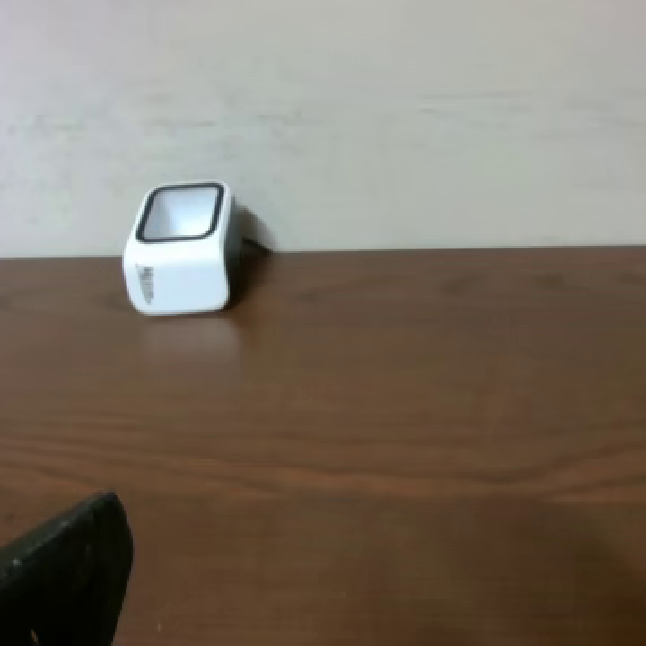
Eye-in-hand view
Question: The white barcode scanner is on the left or the right of the end effector?
Answer: Left.

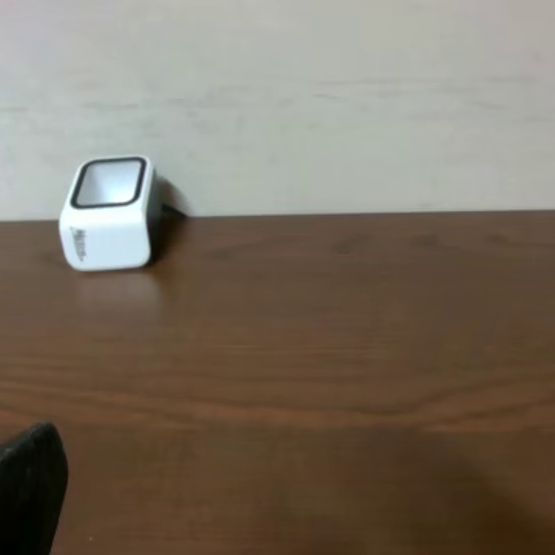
Question: The white barcode scanner is on the left or the right of the end effector?
Answer: Left.

